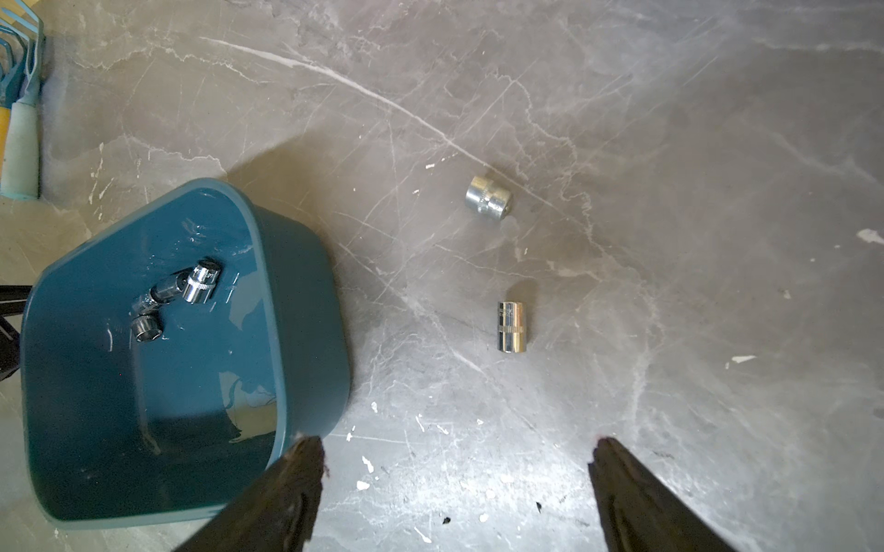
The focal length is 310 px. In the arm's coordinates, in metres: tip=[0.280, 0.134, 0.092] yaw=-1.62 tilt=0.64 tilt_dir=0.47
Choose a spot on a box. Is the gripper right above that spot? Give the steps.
Box: pixel (306, 335)
Where the gripper would land: (500, 385)
Error right in the image ≈ -0.096 m
Error up in the image ≈ 0.026 m
Image right, in the arm's axes = (cos(yaw), sin(yaw)) = (cos(-1.62), sin(-1.62)) = (-0.049, -0.999)
Image up, in the arm's axes = (-sin(yaw), cos(yaw)) = (0.999, -0.049)
Move = error right × image right + error up × image up = -0.096 × (-0.049, -0.999) + 0.026 × (0.999, -0.049) = (0.031, 0.095) m
Target = tip + move = (0.280, 0.134) + (0.031, 0.095) = (0.311, 0.229) m
Length of the move = √(0.031² + 0.095²) = 0.100 m
Lined up (within 0.02 m)? 0.100 ≥ 0.02, so no
